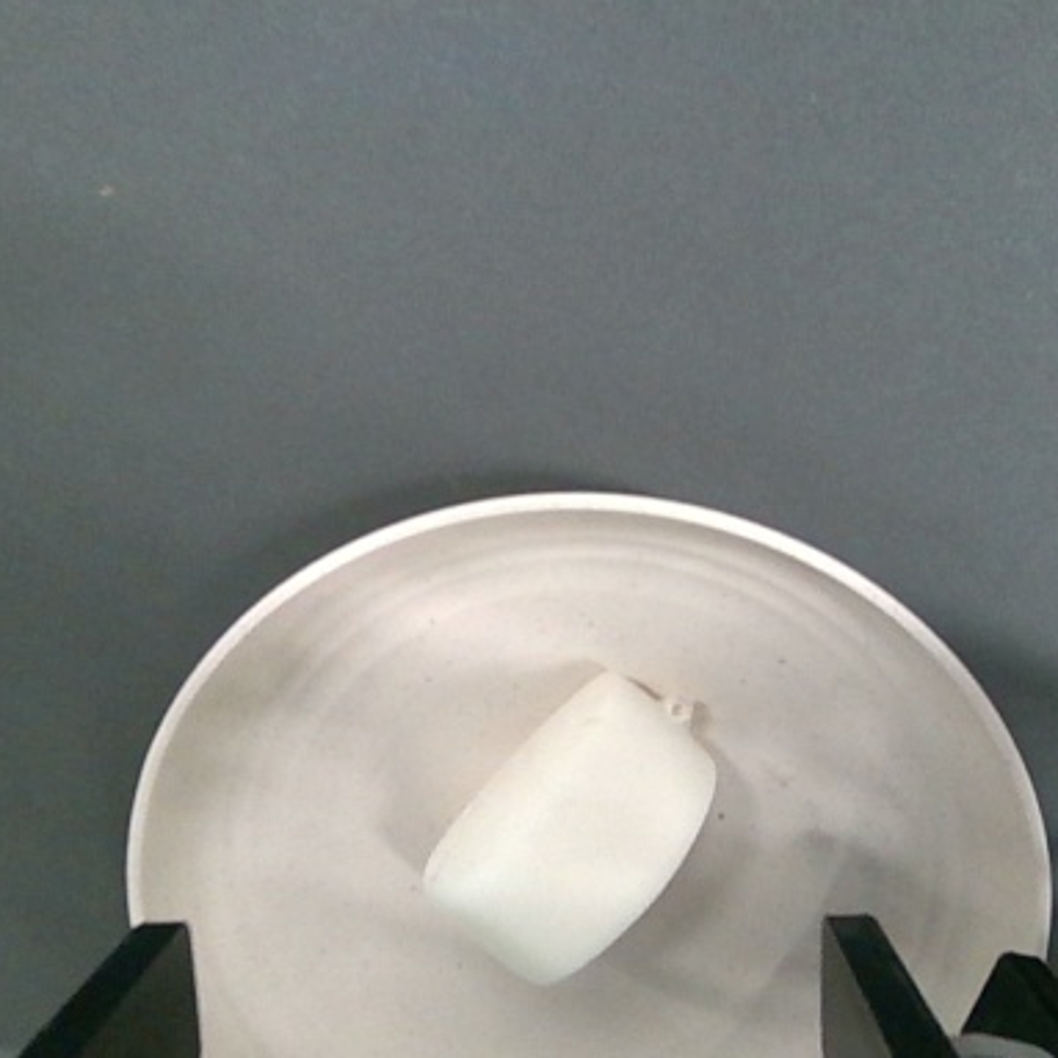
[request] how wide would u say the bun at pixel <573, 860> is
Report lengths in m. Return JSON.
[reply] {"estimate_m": 0.042}
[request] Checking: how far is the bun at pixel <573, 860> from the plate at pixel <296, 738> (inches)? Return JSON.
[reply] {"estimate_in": 2.6}
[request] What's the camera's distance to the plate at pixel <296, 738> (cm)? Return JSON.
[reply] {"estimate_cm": 23.2}
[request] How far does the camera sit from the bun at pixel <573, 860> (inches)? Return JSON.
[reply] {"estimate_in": 8.7}
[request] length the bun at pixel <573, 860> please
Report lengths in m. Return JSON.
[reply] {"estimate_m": 0.067}
